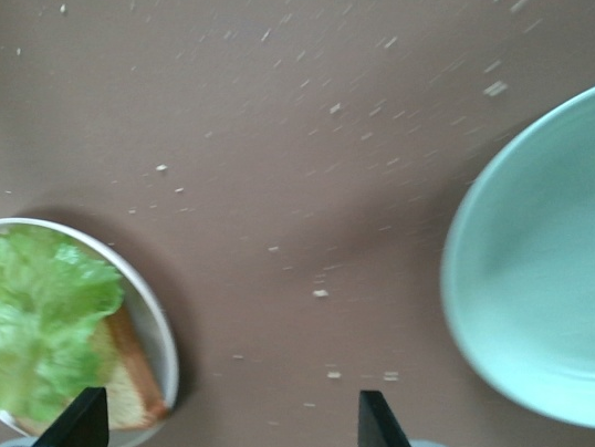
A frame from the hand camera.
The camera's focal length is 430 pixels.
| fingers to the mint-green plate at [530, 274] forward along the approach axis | 3.4 inches |
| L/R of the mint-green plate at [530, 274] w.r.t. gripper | right |
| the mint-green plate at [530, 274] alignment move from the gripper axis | right by 6.5 inches, then up by 1.3 inches |
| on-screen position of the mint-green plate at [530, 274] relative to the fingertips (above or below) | above |
